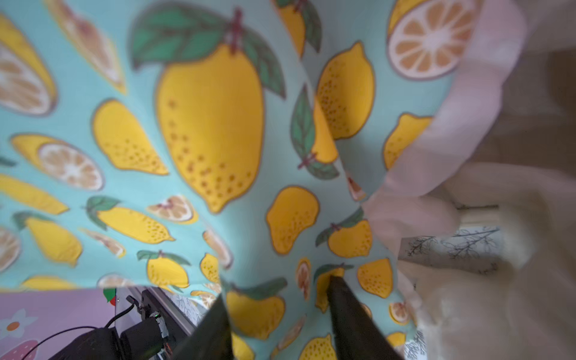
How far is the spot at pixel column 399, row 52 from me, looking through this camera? approximately 6.5 cm
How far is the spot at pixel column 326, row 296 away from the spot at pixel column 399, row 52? approximately 9.3 cm
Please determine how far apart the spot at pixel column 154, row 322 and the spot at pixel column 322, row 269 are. approximately 46.3 cm
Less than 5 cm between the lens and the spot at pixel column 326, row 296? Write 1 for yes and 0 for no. 0
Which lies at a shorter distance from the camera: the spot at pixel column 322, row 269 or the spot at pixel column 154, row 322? the spot at pixel column 322, row 269
